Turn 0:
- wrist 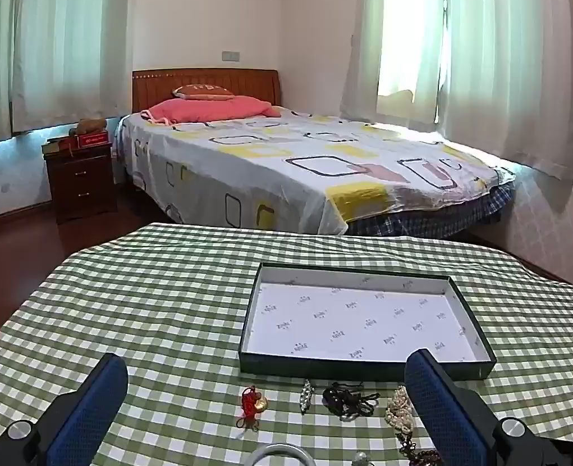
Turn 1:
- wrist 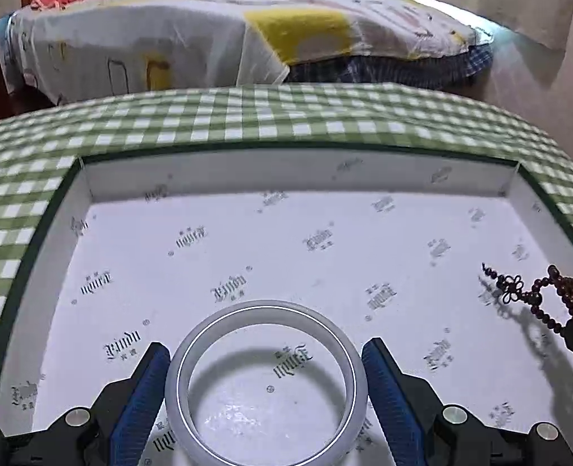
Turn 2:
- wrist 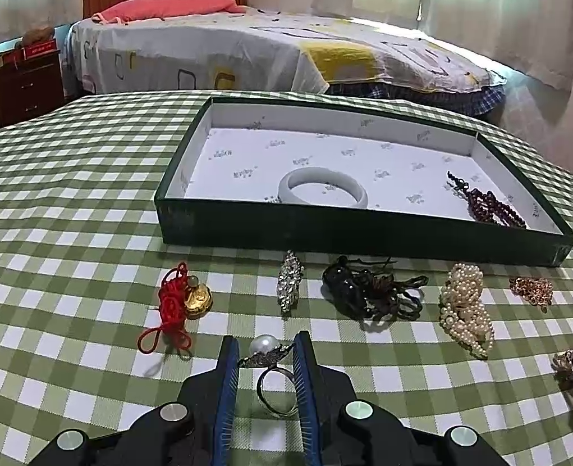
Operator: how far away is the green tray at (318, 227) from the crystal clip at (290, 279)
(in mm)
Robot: roughly 37 mm
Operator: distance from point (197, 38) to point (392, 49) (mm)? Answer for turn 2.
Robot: roughly 612 mm
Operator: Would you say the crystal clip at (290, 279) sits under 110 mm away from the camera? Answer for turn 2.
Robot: no
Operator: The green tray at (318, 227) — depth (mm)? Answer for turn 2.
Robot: roughly 205 mm
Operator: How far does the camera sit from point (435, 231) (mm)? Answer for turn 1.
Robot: roughly 211 mm
